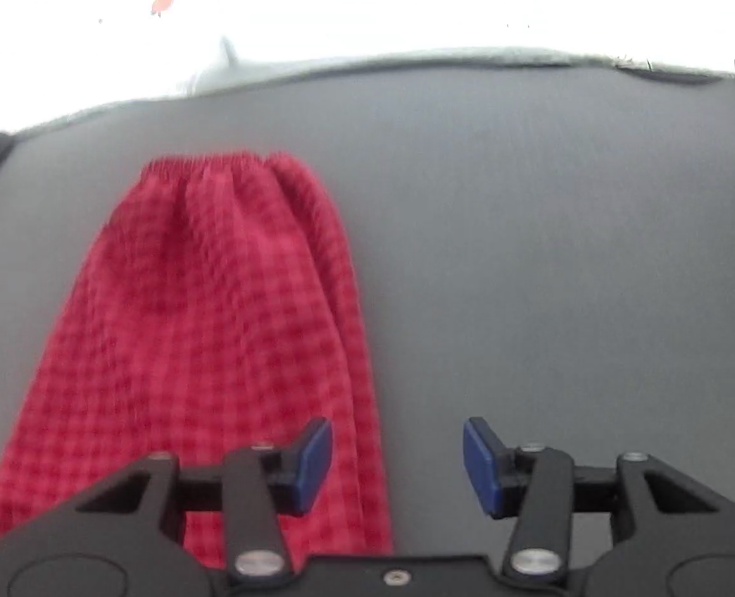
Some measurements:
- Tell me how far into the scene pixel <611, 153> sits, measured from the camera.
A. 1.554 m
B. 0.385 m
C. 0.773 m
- B.
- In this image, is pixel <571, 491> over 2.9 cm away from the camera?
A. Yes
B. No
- A.
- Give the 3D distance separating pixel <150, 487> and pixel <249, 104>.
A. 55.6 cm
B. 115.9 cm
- A.
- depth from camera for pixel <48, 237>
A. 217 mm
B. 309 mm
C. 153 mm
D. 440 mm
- D.
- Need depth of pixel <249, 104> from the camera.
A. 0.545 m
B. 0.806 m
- A.
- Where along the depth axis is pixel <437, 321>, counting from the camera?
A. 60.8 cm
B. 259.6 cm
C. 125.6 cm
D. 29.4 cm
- D.
